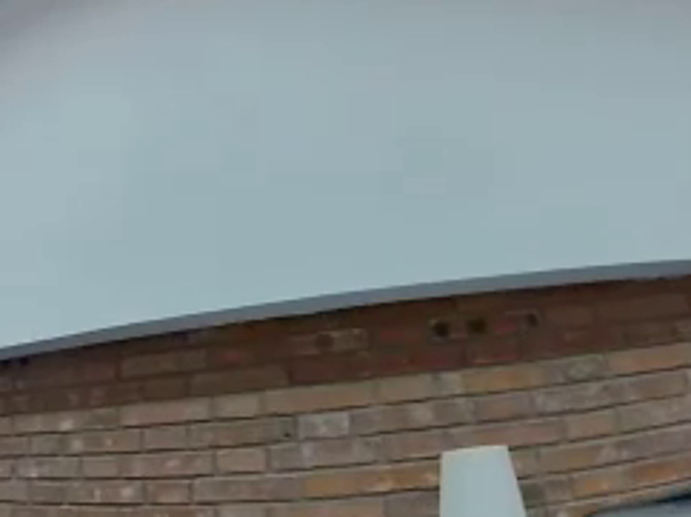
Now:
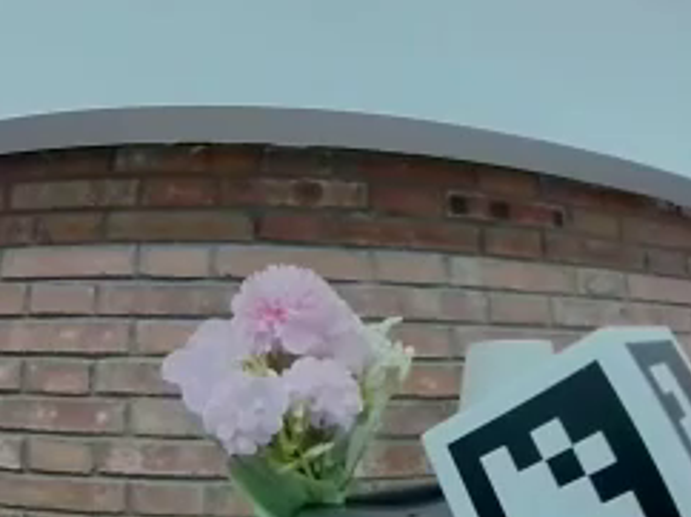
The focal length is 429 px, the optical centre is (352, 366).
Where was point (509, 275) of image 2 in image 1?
[490, 380]
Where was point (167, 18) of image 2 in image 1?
[199, 241]
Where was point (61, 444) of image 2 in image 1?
out of view
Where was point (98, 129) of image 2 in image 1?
[171, 325]
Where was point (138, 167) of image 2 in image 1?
[204, 339]
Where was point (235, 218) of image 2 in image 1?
[274, 370]
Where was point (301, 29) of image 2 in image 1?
[290, 233]
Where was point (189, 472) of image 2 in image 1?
out of view
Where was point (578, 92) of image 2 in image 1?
[517, 221]
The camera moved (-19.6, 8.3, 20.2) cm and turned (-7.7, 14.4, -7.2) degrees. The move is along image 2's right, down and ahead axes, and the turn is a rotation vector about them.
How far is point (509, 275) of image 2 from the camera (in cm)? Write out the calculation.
In image 1: (490, 380)
Lens distortion: too large to triangulate
Depth by eye: about 67.8 cm
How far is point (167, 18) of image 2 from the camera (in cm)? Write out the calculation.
In image 1: (199, 241)
Lens distortion: too large to triangulate
Depth by eye: about 47.4 cm
